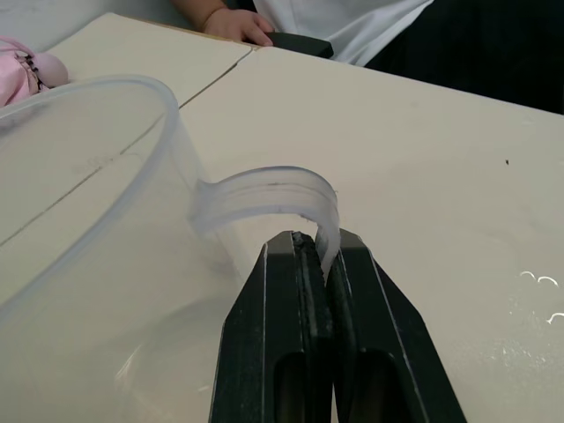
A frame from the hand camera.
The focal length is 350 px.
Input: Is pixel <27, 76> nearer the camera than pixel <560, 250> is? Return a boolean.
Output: False
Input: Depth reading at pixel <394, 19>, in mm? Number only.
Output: 497
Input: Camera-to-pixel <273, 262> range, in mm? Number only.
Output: 71
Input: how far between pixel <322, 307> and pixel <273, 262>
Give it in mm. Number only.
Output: 14
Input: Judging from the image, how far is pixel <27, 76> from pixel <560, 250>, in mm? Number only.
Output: 461
